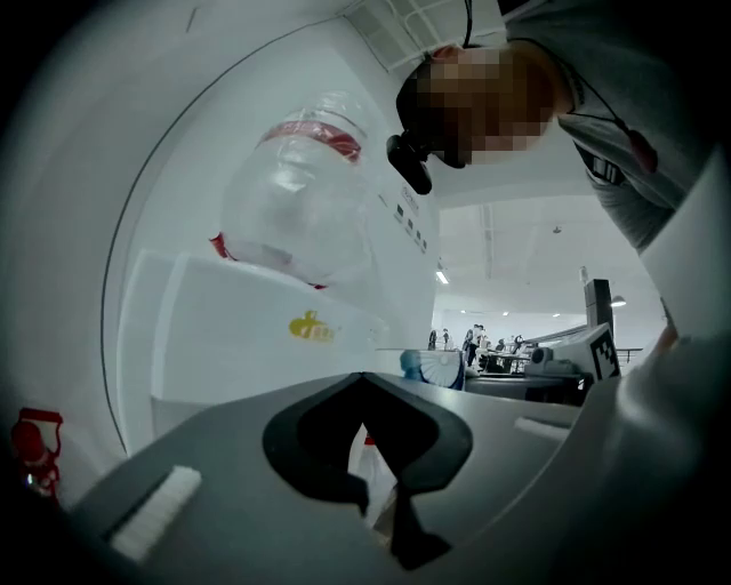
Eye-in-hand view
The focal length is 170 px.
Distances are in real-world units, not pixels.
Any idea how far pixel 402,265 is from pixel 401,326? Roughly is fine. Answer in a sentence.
The real-world distance between pixel 402,265 and pixel 401,326 is approximately 0.33 m.
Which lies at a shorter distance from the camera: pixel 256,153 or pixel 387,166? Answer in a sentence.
From the camera's viewpoint, the closer of pixel 256,153 and pixel 387,166 is pixel 256,153.
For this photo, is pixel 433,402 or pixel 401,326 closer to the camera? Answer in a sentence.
In the comparison between pixel 433,402 and pixel 401,326, the closer to the camera is pixel 433,402.
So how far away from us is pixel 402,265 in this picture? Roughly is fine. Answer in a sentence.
From the viewpoint of this photo, pixel 402,265 is 0.94 m away.
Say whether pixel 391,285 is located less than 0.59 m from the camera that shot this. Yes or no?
No
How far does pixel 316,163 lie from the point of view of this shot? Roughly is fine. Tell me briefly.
The depth at pixel 316,163 is 0.21 m.
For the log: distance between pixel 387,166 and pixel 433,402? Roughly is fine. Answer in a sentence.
The real-world distance between pixel 387,166 and pixel 433,402 is approximately 1.11 m.
